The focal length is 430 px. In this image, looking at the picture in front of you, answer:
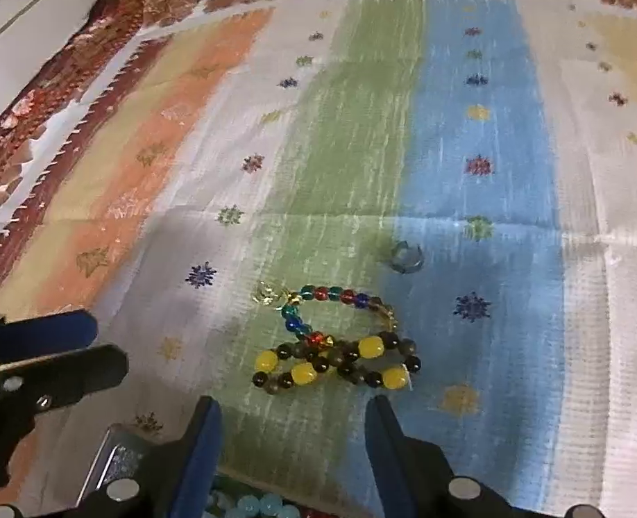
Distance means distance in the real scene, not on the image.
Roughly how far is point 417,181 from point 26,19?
106.5 cm

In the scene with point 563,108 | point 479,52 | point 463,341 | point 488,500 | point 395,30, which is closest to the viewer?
point 488,500

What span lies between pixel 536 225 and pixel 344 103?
21.0 cm

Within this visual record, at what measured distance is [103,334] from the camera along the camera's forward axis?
11.75 inches

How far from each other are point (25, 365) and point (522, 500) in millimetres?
233

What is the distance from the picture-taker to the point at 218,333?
279 mm

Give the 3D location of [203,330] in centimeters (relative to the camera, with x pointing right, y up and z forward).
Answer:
(-7.9, -4.9, 28.3)

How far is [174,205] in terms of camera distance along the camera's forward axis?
363 millimetres

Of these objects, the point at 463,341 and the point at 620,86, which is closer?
the point at 463,341

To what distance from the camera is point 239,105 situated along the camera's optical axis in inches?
16.73

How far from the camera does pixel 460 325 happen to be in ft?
0.792

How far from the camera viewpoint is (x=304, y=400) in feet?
0.786

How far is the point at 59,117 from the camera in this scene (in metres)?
0.581

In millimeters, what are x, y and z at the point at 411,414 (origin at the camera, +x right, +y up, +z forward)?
(52, -84, 218)

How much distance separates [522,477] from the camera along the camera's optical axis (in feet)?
0.590

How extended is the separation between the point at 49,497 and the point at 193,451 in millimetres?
245

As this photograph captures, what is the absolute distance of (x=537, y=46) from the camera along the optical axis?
38.1cm

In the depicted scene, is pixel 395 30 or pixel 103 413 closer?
pixel 103 413

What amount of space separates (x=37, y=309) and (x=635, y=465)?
0.476 meters

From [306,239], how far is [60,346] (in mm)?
186

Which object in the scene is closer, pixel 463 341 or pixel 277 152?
pixel 463 341

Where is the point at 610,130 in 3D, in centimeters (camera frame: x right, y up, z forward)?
(25.1, 11.7, 29.3)

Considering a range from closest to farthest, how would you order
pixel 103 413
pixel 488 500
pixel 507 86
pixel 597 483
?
pixel 488 500
pixel 597 483
pixel 103 413
pixel 507 86
